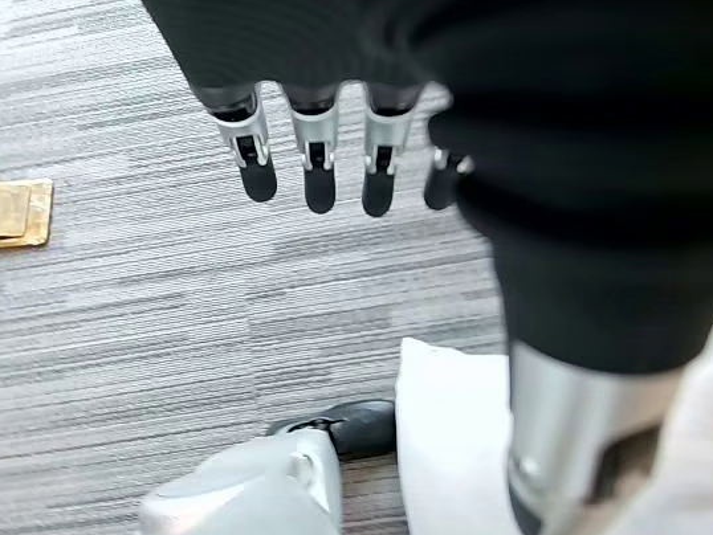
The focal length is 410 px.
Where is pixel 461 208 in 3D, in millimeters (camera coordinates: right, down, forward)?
(16, -9, 61)

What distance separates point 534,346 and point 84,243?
746 millimetres

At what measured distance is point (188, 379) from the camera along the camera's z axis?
60.1 cm

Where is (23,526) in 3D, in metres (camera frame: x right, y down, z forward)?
(-0.438, 0.342, 0.561)

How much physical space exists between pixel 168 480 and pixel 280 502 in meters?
0.460

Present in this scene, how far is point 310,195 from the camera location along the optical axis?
20.2 cm

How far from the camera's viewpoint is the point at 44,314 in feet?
2.082

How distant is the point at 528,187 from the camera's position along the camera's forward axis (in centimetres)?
5.0

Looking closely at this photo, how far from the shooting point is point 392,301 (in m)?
0.614

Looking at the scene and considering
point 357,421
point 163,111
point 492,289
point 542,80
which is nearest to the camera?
point 542,80

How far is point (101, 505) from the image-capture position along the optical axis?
0.564 m

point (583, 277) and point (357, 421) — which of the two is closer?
point (583, 277)

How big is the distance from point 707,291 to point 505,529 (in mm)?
321

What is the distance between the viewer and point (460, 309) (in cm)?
60.5

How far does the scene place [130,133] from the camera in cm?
71.1

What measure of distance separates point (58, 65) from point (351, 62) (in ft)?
2.998

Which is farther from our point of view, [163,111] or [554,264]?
[163,111]
